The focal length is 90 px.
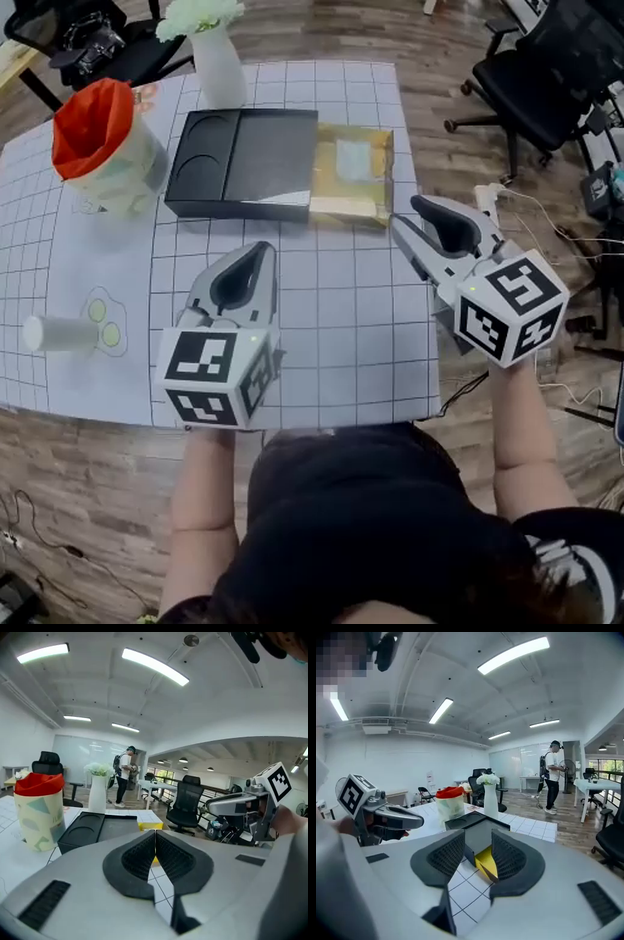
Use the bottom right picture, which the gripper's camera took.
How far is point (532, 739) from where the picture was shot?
364.2 centimetres

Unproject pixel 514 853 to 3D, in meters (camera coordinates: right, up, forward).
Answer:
(0.037, -0.058, 0.061)

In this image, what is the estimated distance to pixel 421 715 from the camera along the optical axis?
2.859m

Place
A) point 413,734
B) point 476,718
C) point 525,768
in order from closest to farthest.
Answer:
point 413,734 → point 476,718 → point 525,768

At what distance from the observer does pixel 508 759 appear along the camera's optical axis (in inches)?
187.09

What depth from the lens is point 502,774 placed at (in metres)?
5.125

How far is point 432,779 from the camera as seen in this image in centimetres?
382.2

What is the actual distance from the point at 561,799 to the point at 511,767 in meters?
3.039

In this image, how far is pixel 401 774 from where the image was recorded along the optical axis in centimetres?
309.0

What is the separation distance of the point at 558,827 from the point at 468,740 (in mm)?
4884

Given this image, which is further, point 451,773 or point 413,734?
point 451,773

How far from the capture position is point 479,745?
498.0cm

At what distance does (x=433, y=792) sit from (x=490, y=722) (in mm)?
4398

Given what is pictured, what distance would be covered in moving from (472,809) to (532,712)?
15.357 feet

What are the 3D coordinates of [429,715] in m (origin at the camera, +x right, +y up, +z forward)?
(-1.684, 2.793, 2.959)

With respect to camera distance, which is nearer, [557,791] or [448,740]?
[557,791]

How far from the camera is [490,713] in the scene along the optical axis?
3.273 meters

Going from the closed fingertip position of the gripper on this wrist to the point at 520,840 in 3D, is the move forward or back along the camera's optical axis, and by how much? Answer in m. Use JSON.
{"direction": "back", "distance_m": 0.042}

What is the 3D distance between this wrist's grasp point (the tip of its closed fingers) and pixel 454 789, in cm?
43.8

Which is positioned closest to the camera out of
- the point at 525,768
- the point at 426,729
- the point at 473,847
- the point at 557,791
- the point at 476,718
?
the point at 473,847

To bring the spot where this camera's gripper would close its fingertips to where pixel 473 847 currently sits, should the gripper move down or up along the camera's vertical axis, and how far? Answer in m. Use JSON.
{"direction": "down", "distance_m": 0.165}

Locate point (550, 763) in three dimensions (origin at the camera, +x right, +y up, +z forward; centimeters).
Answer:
(178.3, 50.7, 155.0)

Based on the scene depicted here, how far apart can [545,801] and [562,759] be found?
8.048 ft

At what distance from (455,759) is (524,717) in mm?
3944

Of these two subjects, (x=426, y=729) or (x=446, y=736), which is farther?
(x=446, y=736)

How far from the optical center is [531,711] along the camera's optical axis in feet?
8.851

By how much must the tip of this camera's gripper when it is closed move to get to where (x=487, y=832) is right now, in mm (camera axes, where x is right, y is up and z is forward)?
(68, -148, 250)
